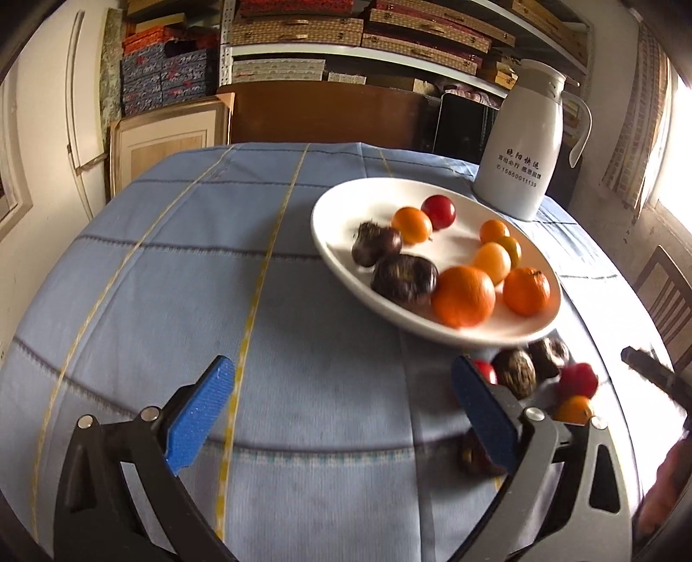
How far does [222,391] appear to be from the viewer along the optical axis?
9.8 centimetres

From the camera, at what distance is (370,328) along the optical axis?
7.46 inches

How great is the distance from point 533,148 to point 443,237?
263 mm

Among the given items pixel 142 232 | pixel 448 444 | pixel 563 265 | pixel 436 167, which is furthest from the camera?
pixel 436 167

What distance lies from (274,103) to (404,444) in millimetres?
1176

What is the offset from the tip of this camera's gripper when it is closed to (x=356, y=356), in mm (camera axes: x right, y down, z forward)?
(10, 13, 41)

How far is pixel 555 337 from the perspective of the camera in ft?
0.647

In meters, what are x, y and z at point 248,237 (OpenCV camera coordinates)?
(-0.093, -0.047, 0.253)

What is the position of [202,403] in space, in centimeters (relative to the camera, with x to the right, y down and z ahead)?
(-5.0, 4.3, 7.9)

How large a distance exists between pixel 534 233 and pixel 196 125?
119.5cm

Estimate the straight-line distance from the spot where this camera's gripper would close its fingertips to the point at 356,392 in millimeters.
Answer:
39

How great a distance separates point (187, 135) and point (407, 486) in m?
1.252

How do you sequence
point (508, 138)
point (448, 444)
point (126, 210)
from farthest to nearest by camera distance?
point (508, 138) → point (126, 210) → point (448, 444)

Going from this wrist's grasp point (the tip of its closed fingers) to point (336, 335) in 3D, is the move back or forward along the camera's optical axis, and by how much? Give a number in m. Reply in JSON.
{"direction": "forward", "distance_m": 0.052}

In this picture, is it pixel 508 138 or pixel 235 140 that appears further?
pixel 235 140

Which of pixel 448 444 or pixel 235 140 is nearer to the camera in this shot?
pixel 448 444

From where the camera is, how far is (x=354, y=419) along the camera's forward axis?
0.140m

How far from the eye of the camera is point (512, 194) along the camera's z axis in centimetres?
37.2

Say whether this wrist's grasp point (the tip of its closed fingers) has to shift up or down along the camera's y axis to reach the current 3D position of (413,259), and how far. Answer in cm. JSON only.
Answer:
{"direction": "up", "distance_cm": 5.1}

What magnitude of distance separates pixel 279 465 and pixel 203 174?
1.383ft

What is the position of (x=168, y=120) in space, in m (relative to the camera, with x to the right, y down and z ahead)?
(-0.742, -0.703, 0.795)

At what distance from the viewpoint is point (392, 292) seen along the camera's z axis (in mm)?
158

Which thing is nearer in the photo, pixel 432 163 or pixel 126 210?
pixel 126 210

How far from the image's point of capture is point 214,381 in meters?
0.091

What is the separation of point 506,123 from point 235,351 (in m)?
0.498

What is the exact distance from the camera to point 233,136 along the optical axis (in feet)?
3.089

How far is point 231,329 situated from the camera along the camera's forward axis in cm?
17.5
